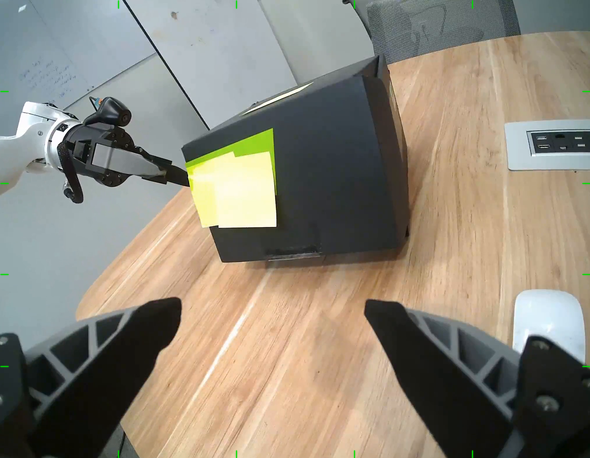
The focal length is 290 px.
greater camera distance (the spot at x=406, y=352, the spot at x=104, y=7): spot at x=104, y=7
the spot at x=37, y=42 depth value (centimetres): 125
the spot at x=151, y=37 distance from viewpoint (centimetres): 158
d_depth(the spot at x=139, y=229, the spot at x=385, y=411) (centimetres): 167
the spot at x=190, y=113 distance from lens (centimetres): 211
